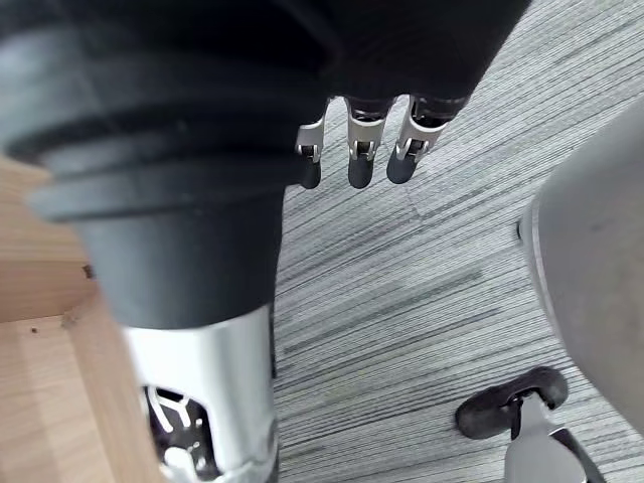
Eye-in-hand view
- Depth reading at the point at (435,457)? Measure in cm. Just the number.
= 54.9
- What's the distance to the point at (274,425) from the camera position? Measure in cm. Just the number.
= 6.6
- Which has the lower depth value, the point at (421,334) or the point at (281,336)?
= point at (421,334)
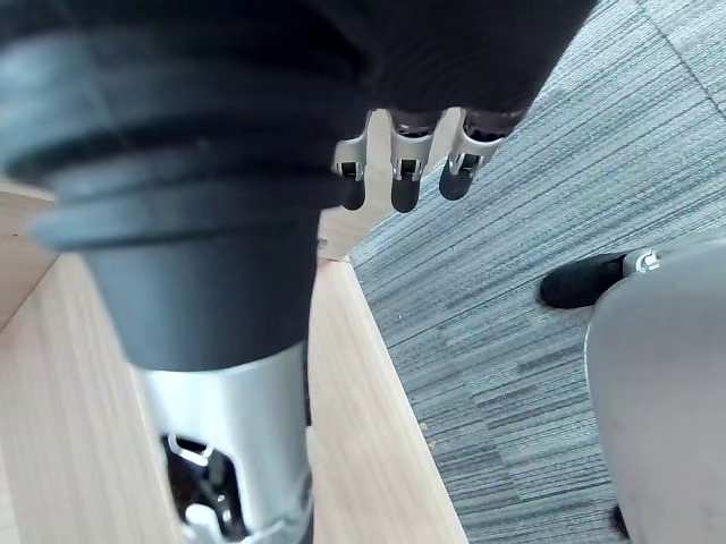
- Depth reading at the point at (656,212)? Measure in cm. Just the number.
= 47.6
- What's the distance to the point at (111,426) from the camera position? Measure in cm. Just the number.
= 33.2
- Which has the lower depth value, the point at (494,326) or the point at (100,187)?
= point at (100,187)
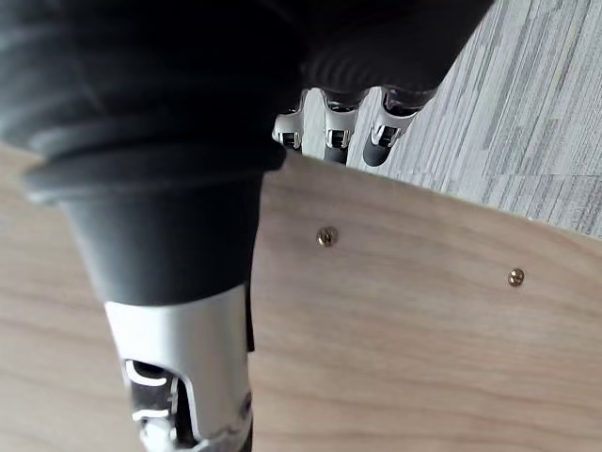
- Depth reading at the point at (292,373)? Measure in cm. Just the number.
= 13.2
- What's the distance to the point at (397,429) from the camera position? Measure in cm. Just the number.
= 14.6
